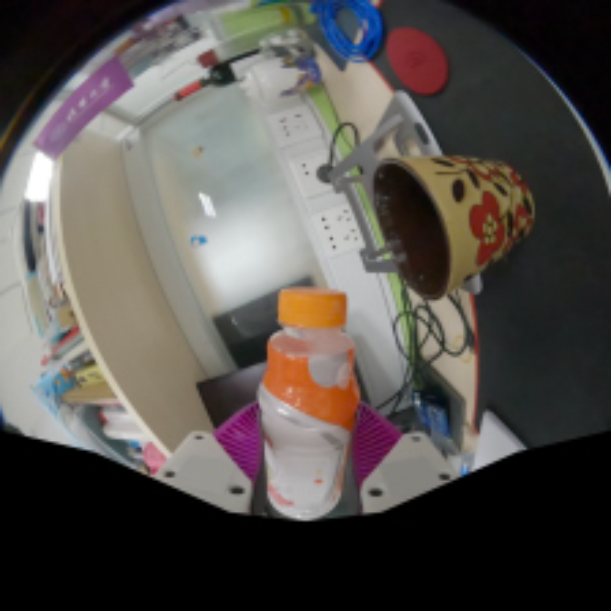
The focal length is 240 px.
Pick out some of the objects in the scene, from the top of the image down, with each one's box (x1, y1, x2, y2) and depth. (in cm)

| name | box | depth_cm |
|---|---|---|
| white power strip | [262, 98, 404, 404] | 36.7 |
| black cable | [316, 123, 360, 183] | 36.2 |
| floral cup | [374, 155, 535, 300] | 8.3 |
| black cable | [376, 278, 475, 415] | 38.6 |

